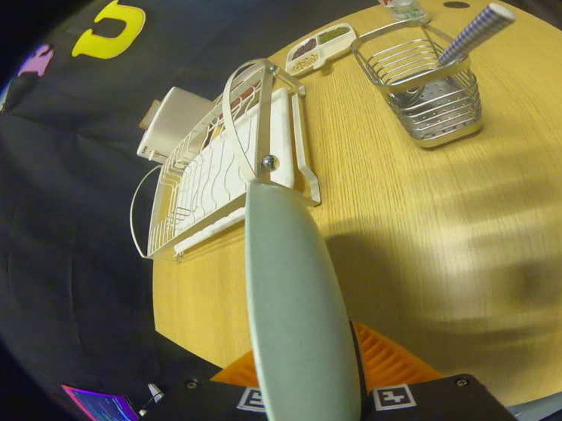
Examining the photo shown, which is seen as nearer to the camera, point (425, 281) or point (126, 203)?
point (425, 281)

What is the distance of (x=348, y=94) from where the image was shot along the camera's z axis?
30.0 centimetres

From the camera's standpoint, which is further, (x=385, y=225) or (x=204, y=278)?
(x=204, y=278)

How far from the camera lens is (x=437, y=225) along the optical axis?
0.552 ft

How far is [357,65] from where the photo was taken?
308mm

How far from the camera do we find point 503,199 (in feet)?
0.43

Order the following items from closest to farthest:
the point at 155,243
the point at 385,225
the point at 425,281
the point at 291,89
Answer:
the point at 425,281 → the point at 385,225 → the point at 291,89 → the point at 155,243

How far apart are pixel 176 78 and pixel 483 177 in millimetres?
903

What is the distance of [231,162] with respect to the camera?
42.1 centimetres

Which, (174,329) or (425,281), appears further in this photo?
(174,329)

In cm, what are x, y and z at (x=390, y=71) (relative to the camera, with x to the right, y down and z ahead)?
(12.6, -21.1, 24.7)

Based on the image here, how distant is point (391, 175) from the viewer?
8.50 inches

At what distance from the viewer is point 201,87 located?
739 millimetres

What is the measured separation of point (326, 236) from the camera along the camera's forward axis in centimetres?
25.4

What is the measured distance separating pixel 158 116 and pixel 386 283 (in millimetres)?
591

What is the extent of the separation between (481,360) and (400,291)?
100 millimetres

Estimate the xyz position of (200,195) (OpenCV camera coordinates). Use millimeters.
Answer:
(-164, -36, 480)

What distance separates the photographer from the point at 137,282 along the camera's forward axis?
850 mm

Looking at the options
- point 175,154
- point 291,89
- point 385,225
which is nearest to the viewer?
point 385,225

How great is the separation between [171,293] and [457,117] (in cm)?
65.6

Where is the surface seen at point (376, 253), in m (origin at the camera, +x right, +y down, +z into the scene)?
(0.084, 0.043, 0.203)

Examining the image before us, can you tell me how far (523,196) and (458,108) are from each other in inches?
3.86

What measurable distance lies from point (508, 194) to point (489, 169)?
0.100ft
